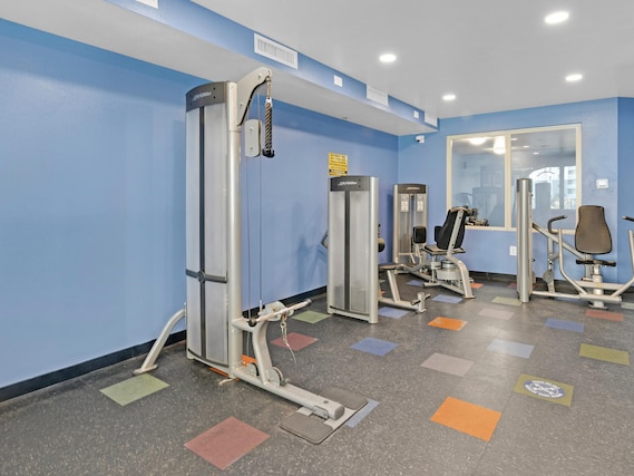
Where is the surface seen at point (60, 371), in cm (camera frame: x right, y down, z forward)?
(-172, 90, 260)

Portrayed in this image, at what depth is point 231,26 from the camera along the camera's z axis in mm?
2886

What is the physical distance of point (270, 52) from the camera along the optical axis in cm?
321

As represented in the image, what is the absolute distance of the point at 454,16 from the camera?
2811mm

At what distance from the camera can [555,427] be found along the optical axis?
6.59ft

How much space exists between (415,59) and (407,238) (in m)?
3.35

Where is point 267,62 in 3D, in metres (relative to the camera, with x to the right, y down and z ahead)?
(-0.41, -1.47, 3.21)

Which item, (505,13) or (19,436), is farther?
(505,13)

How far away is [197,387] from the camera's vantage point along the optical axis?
2529 mm

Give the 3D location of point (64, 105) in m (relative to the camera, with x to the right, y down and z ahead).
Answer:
(-1.70, -0.89, 2.60)

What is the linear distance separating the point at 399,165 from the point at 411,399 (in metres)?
5.08

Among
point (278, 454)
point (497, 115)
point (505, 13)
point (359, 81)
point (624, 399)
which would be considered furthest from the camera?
point (497, 115)

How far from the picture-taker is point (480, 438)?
75.9 inches

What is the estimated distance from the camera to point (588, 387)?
2.44 meters

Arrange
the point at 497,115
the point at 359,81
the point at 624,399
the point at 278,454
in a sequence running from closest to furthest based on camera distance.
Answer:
the point at 278,454
the point at 624,399
the point at 359,81
the point at 497,115

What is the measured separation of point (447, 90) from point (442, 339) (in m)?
3.06

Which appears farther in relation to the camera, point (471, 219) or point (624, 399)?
point (471, 219)

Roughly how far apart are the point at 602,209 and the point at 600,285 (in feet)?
3.17

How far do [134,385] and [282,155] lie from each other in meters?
2.78

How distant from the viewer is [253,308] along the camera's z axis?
4.05 meters

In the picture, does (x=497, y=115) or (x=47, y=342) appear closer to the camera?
(x=47, y=342)

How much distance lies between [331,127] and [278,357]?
3.27 metres

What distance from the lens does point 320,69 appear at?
12.4 ft
